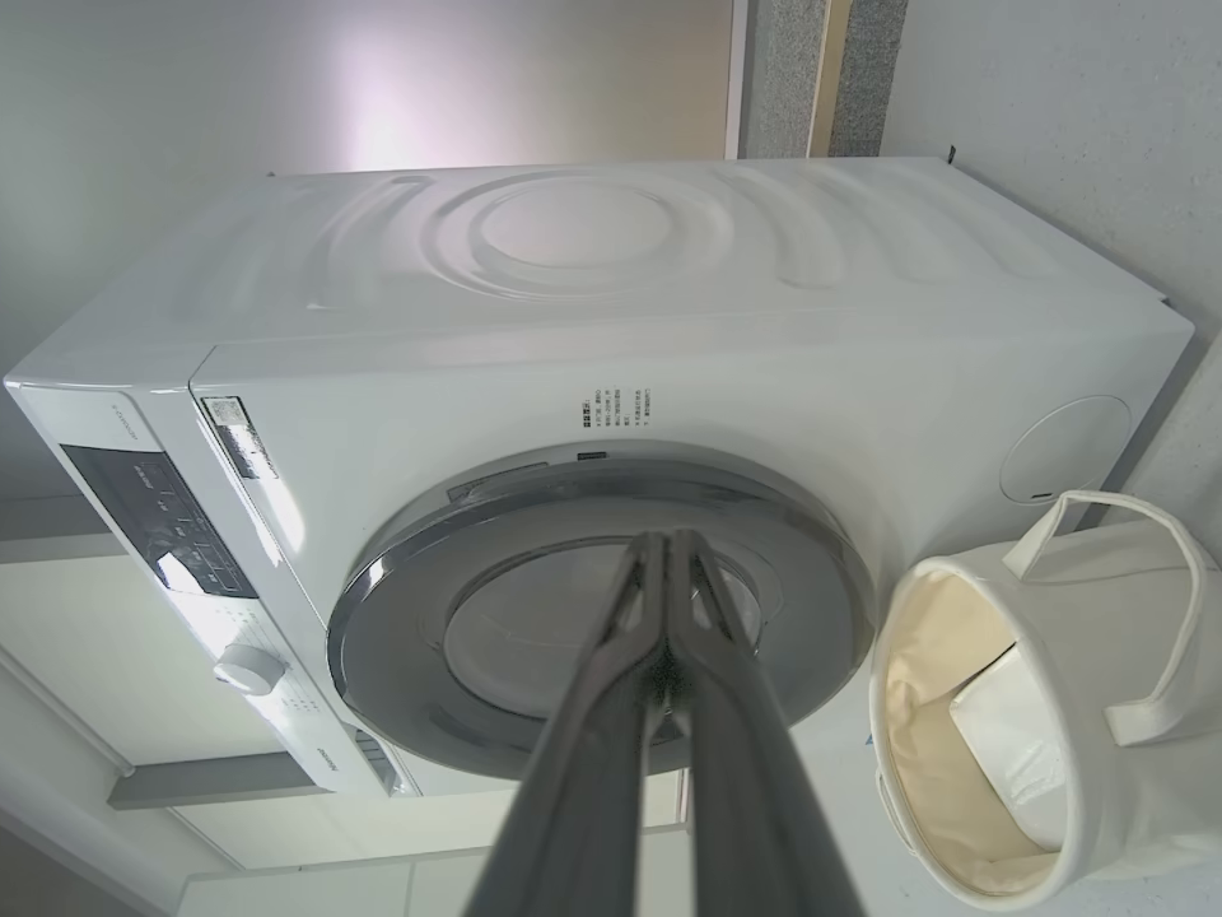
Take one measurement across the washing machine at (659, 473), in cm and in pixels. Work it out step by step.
Actual size ~ 82.8 cm
Edge pixels: (86, 495), (1117, 456)
Apparent size = sqrt((1117 - 86)**2 + (495 - 456)**2) = 1032 px
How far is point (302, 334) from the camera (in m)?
0.418
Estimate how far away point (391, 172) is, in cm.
68.7
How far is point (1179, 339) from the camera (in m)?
0.460
